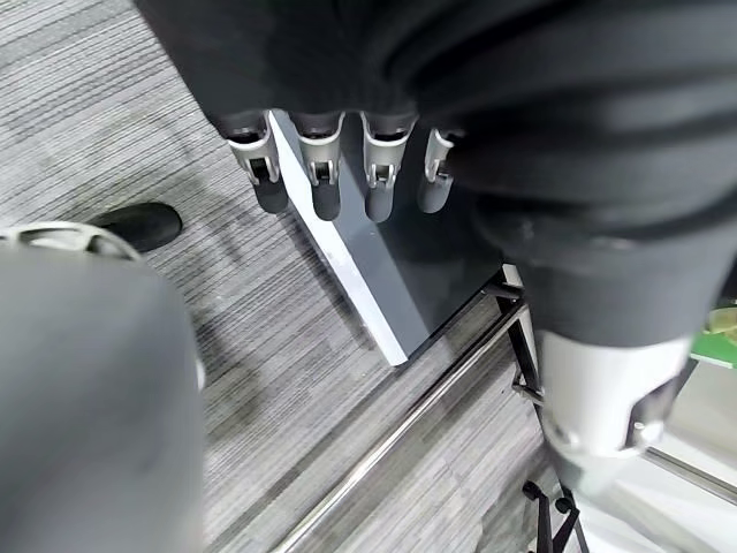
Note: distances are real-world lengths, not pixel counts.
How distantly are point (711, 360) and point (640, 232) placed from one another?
0.418 metres

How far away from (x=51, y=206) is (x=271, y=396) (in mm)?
452

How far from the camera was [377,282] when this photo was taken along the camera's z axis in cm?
60.3

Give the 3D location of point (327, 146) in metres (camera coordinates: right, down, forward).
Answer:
(-0.017, -0.057, 0.136)

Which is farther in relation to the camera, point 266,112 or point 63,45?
point 63,45

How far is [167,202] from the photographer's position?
0.563 metres

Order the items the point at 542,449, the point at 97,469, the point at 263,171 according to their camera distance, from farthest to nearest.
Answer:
the point at 542,449
the point at 97,469
the point at 263,171

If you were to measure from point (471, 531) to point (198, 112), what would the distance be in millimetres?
1344

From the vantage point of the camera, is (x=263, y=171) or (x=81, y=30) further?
(x=81, y=30)

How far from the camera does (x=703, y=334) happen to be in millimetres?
347

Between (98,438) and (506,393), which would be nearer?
(98,438)

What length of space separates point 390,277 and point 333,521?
62.4 cm

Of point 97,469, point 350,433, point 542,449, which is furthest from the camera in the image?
point 542,449

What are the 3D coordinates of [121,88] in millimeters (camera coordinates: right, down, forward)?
(-351, -292, 507)

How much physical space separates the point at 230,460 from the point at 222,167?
1.746ft

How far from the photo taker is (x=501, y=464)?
3.908 feet

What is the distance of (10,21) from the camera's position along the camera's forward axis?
435mm

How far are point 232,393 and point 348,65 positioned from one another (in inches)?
27.31

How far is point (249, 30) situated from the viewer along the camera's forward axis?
61 mm

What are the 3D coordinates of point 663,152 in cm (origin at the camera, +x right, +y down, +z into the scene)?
(3.4, -1.7, 4.2)

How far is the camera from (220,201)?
59.9cm

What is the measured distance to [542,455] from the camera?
132.0 cm

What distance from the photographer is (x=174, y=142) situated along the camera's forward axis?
21.71 inches
